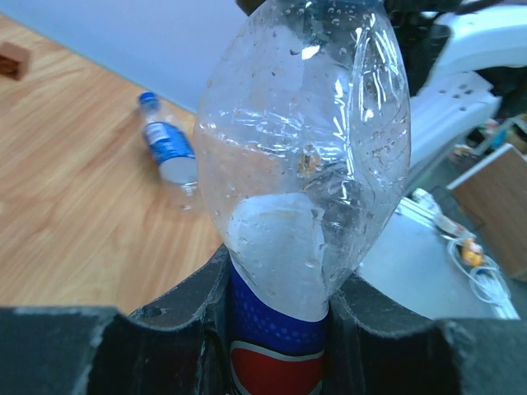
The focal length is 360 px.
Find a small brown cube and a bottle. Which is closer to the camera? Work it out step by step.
Small brown cube: pixel (11, 55), depth ≈ 46.6 cm
Bottle: pixel (301, 127), depth ≈ 8.0 cm
Depths: 8.0 < 46.6
Closer: bottle
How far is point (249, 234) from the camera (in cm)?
8.1
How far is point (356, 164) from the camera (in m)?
0.080
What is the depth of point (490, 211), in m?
3.434
